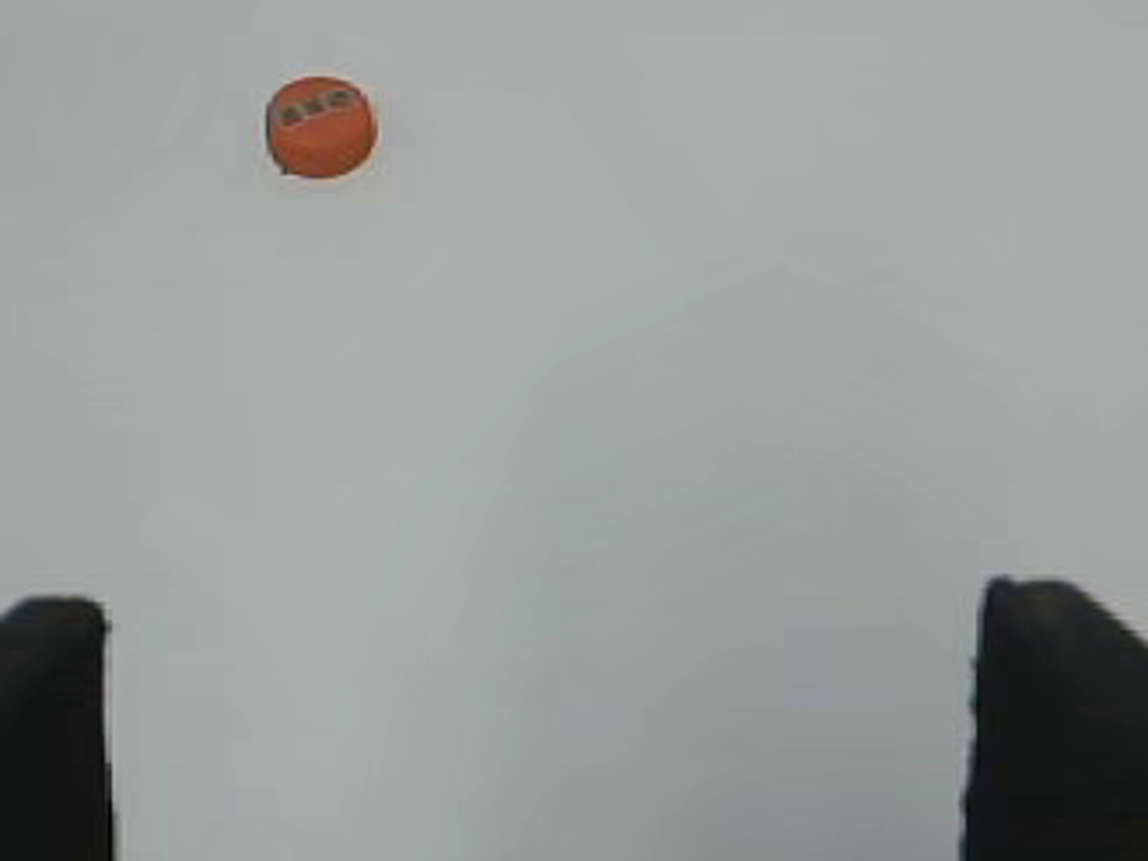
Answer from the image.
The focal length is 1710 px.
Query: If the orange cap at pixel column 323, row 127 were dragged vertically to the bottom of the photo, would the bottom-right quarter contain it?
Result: no
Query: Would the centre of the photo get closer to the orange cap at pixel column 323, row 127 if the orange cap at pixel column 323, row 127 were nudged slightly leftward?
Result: no
